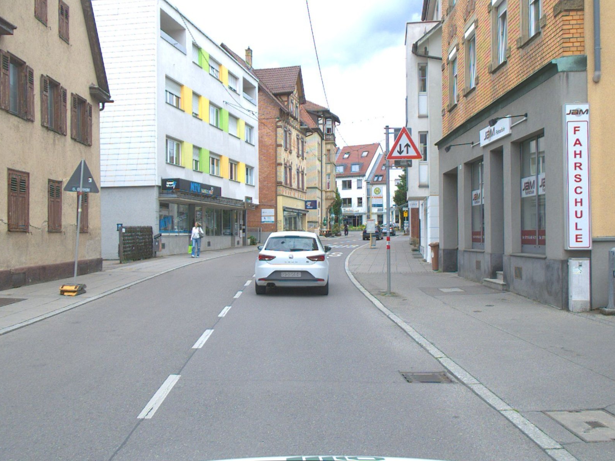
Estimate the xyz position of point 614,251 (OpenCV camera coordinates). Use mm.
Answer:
(5235, 344, 10638)

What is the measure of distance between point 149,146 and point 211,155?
8425mm

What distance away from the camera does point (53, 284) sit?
16634 millimetres

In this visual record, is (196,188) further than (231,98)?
No

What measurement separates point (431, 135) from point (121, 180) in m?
15.9

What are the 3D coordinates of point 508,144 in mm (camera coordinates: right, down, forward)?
(4615, -1888, 14245)

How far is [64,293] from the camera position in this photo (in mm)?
14151

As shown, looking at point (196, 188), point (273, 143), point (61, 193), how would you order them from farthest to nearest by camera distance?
point (273, 143), point (196, 188), point (61, 193)

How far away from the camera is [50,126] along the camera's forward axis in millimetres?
17070

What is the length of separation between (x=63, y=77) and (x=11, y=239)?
5.62m

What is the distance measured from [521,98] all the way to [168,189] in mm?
21689

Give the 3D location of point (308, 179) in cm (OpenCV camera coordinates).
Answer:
(16, -568, 7205)

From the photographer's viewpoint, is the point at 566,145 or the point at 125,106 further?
the point at 125,106

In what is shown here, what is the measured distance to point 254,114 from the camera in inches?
1907

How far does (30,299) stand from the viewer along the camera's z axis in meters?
13.2

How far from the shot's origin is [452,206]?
2070 cm

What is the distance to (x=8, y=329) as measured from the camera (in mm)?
9659

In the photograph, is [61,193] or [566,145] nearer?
[566,145]

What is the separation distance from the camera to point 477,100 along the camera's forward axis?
16954mm

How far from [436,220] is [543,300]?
13098 mm

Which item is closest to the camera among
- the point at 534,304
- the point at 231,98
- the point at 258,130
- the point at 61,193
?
the point at 534,304

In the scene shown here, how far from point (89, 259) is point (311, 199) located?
172 feet

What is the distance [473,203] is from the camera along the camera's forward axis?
59.0ft
